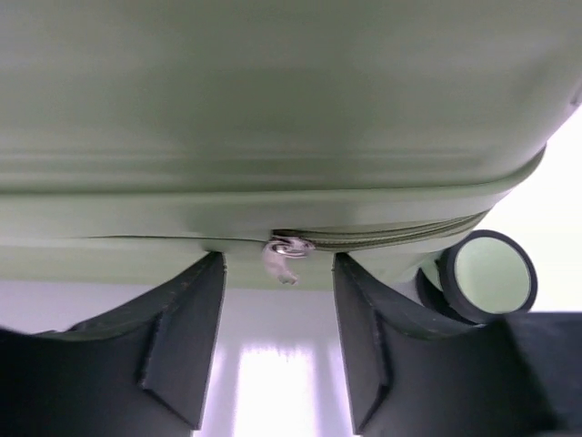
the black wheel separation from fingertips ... 0.14 m.
